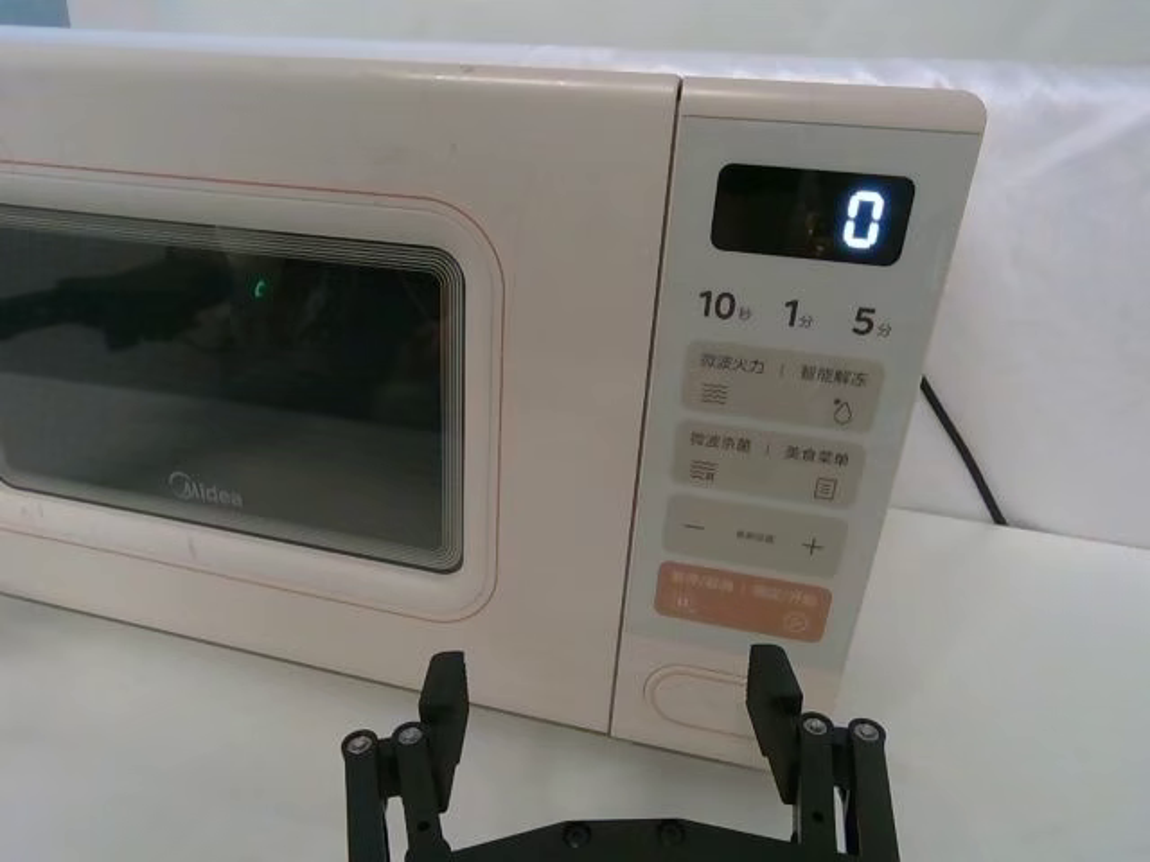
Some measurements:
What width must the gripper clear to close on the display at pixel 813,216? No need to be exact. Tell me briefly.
Just about 1 inch.
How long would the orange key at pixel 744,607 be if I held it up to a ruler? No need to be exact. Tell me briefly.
About 2 inches, I think.
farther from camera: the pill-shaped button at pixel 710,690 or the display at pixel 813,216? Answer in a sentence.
The more distant is the pill-shaped button.
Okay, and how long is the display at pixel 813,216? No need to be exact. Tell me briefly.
About 2 inches, I think.
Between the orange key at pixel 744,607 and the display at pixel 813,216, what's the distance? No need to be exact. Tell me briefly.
Best guess: 5 inches.
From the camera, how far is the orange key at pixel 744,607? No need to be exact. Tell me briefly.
Looks like 10 inches.
